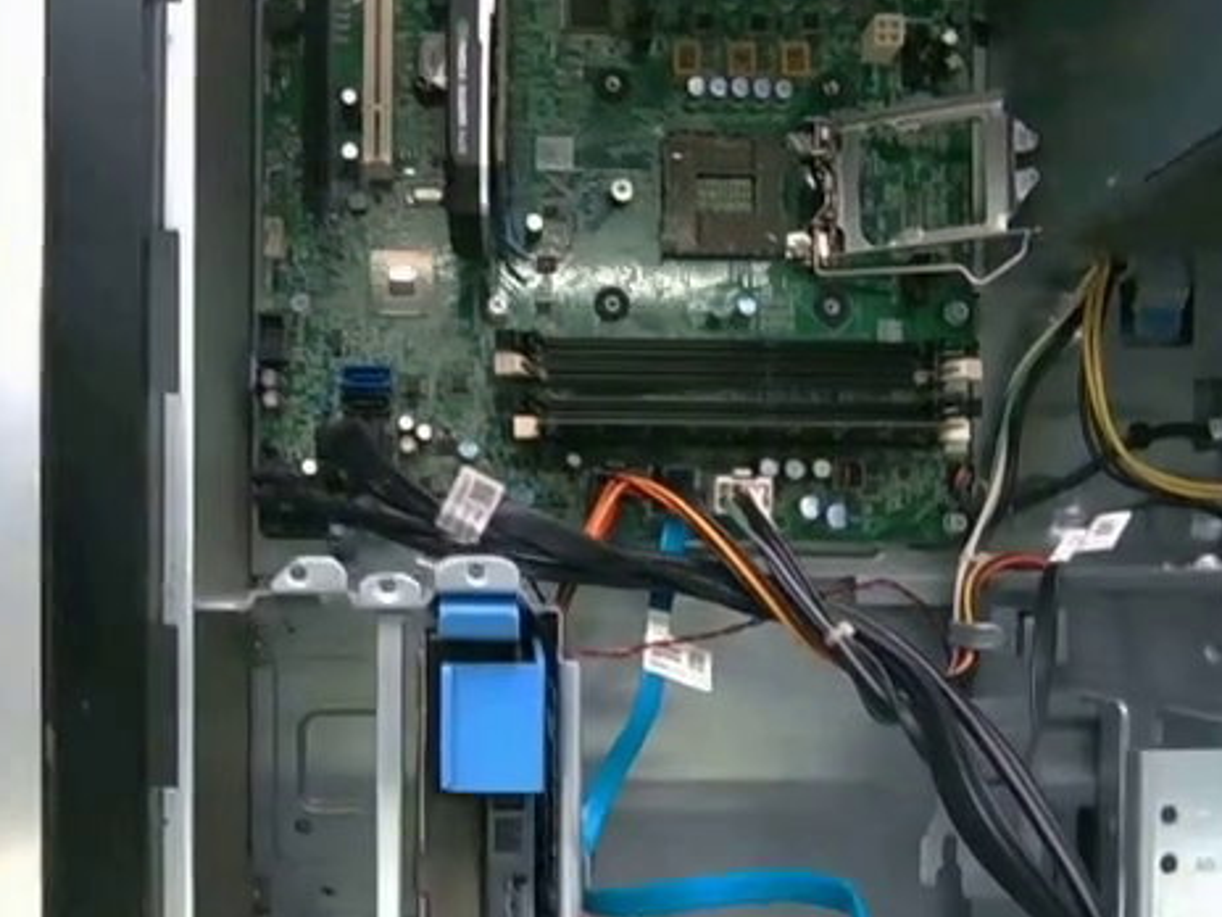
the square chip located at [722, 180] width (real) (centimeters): 4
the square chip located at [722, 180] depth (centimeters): 35
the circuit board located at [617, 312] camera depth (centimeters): 35
